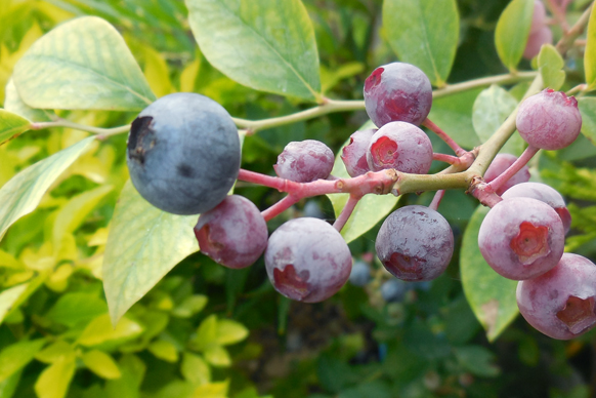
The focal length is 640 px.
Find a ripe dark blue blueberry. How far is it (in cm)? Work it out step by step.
Position in the image: (183, 153)
Edges: (183, 93), (183, 214)
Size in the image = 214 - 93 = 121 px
Physical size ≈ 1.6 cm
Depth = focal length · physical size / size in the image = 640 · 1.6 / 121 = 8.5 cm
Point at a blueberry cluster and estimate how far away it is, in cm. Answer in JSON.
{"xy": [410, 235], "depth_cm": 8.9}
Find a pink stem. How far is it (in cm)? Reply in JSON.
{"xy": [513, 168], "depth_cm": 9.4}
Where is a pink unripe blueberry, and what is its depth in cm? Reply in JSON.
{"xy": [564, 299], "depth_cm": 8.6}
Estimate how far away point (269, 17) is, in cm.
12.6
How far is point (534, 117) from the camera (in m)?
0.094
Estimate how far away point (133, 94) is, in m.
0.123
